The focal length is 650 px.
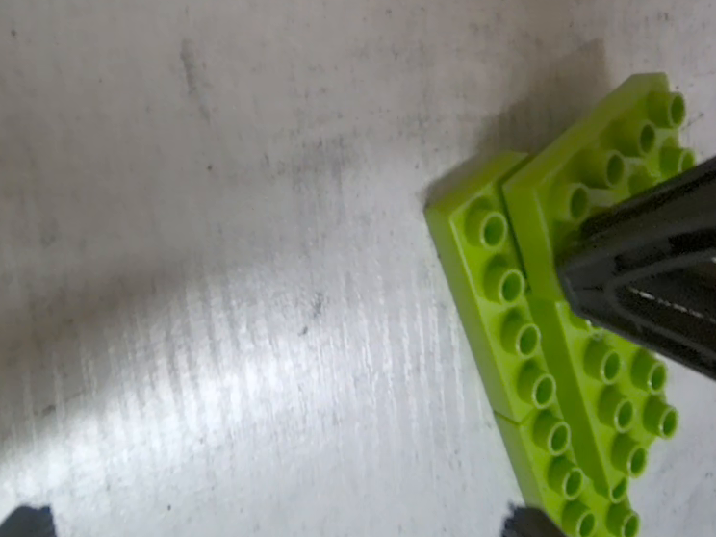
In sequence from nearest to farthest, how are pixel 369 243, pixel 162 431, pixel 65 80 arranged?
pixel 65 80, pixel 162 431, pixel 369 243

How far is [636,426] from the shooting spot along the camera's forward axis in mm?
205

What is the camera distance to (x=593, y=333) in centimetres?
18.5

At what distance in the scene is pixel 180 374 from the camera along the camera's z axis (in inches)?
5.36

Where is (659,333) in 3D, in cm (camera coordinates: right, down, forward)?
(6.6, 1.2, 15.6)

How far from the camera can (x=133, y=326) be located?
12.8 centimetres

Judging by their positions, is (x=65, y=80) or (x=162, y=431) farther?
(x=162, y=431)

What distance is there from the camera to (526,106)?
7.14 inches

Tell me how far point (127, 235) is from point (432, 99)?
0.269 ft

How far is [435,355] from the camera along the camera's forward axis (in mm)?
179

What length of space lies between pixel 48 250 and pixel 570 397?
0.14m

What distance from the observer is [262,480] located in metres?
0.15

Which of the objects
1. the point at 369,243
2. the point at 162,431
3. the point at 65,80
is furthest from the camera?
the point at 369,243

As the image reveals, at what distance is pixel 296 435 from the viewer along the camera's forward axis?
0.16 meters

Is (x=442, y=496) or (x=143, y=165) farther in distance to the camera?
(x=442, y=496)

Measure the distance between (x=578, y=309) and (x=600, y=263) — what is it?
18mm

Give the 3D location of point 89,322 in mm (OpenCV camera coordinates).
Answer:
(-53, 10, 122)

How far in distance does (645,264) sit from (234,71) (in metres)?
0.10

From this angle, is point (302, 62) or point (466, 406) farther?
point (466, 406)

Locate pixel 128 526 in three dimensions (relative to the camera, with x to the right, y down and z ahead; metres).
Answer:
(-0.048, 0.049, 0.136)

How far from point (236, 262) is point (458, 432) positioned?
0.278ft

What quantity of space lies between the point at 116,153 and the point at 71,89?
14 millimetres

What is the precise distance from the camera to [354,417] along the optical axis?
0.545 feet
